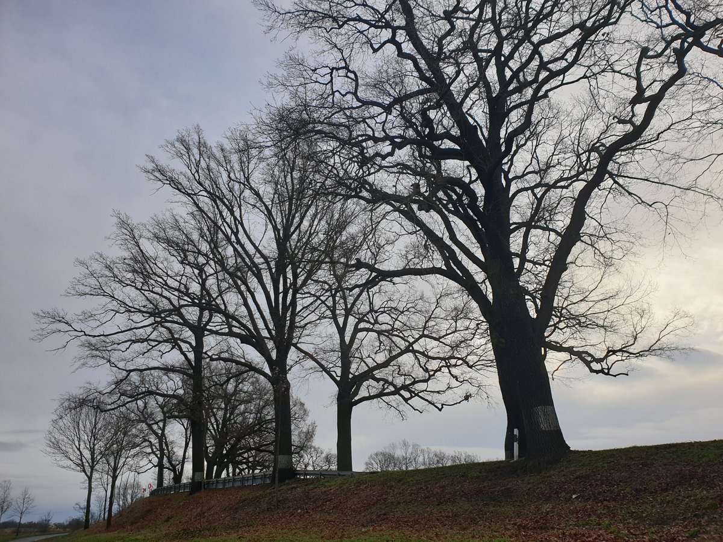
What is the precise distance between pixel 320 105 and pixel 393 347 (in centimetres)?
1132

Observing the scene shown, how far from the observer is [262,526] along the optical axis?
15594 millimetres

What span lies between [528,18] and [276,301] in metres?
15.5

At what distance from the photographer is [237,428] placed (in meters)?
38.8

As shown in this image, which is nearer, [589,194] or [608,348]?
[589,194]

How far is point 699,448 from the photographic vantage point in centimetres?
1149

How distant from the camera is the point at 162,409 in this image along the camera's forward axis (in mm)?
29016

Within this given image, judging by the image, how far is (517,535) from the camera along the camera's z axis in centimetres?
942

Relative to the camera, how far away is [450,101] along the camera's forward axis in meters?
13.8

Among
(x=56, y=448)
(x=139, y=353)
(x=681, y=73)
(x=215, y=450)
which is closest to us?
(x=681, y=73)

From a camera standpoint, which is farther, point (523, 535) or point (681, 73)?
point (681, 73)

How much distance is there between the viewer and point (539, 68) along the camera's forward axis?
14148 mm

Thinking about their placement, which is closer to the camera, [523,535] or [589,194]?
[523,535]

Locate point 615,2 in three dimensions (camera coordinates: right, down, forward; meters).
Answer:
(5.75, -6.08, 12.54)

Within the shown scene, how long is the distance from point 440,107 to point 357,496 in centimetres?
1108

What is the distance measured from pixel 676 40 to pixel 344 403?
1767 centimetres

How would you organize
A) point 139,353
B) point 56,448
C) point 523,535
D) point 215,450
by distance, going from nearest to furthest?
point 523,535 → point 139,353 → point 215,450 → point 56,448

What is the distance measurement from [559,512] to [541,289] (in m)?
6.70

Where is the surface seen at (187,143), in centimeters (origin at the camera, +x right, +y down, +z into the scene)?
(-778, -570, 2478)

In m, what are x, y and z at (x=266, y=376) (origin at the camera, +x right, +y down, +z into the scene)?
(-3.85, 4.27, 22.34)

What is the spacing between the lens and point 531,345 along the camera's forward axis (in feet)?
45.0

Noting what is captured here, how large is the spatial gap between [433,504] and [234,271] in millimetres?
13962

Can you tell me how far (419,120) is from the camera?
14.5 m
